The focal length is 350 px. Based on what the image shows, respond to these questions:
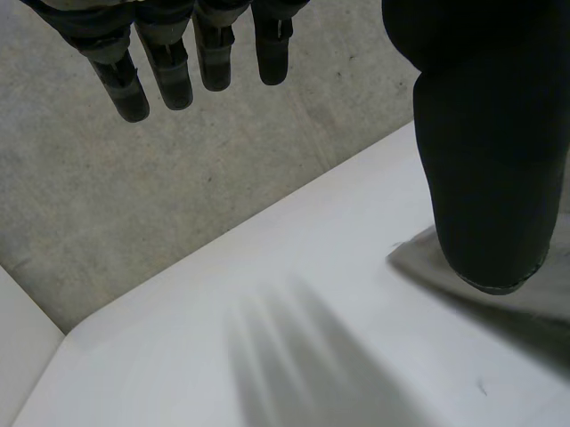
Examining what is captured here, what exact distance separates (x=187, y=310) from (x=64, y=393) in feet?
0.56

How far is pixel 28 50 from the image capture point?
1.698 ft

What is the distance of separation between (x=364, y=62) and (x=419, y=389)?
61.6 centimetres

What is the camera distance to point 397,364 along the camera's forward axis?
0.22m

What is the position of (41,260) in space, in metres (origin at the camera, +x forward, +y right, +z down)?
(0.584, -0.412, 0.074)

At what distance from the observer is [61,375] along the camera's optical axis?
46.2 cm

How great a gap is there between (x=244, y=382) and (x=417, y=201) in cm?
26.8

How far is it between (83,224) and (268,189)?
12.89 inches

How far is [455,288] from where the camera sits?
254 mm

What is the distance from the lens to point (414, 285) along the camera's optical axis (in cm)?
27.8

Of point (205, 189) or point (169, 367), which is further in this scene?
point (205, 189)

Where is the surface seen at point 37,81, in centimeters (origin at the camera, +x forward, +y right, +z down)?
(52.9, -37.9, -20.7)

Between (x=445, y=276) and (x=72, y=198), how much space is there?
57.4cm

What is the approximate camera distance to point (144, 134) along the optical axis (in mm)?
588

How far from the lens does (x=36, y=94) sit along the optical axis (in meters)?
0.53

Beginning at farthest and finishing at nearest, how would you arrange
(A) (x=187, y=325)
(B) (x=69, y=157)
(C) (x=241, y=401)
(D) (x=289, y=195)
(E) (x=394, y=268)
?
(D) (x=289, y=195) > (B) (x=69, y=157) > (A) (x=187, y=325) > (E) (x=394, y=268) > (C) (x=241, y=401)

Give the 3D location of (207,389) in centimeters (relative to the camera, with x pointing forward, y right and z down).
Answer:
(29.1, -6.5, 14.5)

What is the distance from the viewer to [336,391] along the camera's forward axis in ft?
0.74

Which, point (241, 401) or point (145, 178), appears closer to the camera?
point (241, 401)

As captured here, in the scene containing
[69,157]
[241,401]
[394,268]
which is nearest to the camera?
[241,401]

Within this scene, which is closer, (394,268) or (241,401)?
(241,401)

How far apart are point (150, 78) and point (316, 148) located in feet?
1.04

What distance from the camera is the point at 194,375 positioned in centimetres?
31.7
